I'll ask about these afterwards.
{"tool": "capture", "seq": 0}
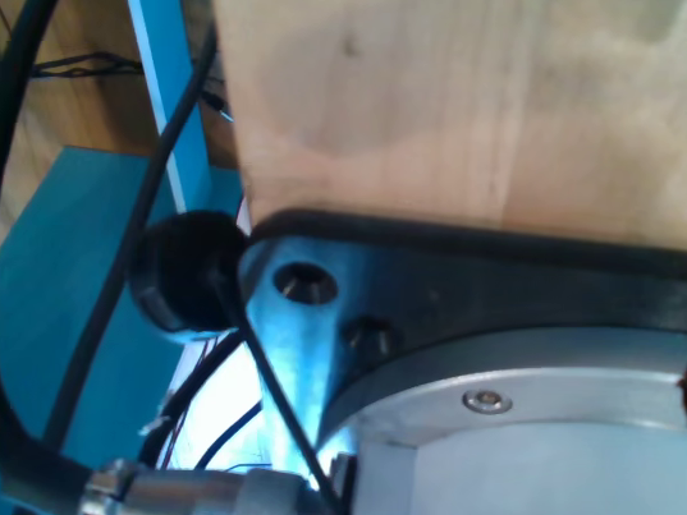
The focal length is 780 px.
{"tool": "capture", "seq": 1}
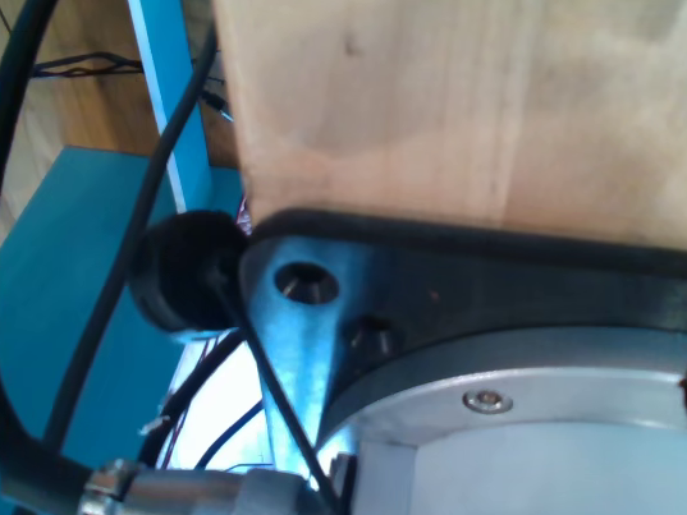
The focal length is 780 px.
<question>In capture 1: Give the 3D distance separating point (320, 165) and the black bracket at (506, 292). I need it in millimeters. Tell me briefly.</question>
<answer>The distance of point (320, 165) from the black bracket at (506, 292) is about 37 mm.</answer>
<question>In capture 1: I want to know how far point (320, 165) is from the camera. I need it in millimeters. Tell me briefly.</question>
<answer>Relative to the camera, point (320, 165) sits at a depth of 122 mm.</answer>
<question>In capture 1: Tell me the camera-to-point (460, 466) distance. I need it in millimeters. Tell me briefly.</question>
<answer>In camera coordinates, point (460, 466) has a depth of 136 mm.</answer>
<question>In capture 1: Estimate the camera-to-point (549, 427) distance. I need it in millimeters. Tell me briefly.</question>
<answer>The camera is separated from point (549, 427) by 133 mm.</answer>
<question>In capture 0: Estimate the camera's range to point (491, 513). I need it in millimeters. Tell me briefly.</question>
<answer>Point (491, 513) has a depth from the camera of 127 mm.</answer>
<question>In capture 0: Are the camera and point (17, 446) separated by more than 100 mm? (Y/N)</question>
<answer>Y.</answer>
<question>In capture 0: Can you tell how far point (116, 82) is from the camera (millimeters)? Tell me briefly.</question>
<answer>The distance from the camera to point (116, 82) is 1230 mm.</answer>
